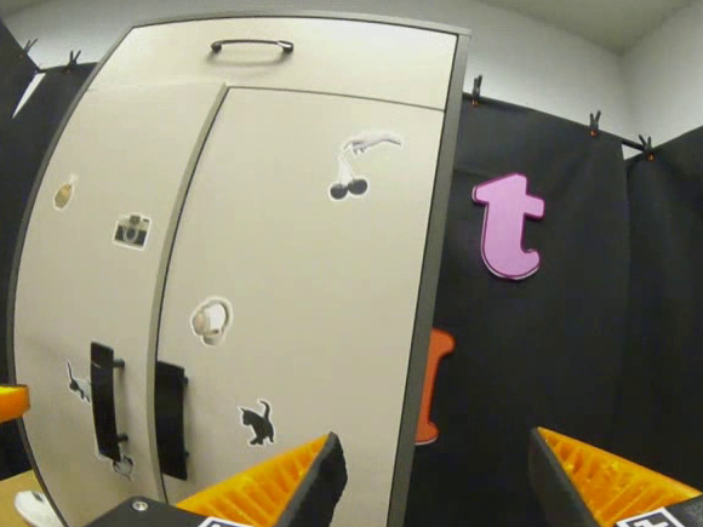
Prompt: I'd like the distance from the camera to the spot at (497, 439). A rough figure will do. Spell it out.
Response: Seventy-seven centimetres

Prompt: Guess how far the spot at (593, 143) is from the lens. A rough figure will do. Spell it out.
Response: Ninety-five centimetres

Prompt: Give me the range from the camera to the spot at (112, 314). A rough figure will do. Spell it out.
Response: Thirty-five centimetres

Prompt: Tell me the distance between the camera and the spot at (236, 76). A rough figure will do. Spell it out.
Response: Forty-two centimetres

